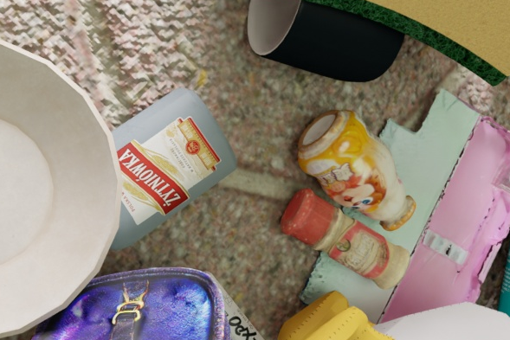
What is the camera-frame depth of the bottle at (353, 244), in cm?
65.4
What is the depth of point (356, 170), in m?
0.615
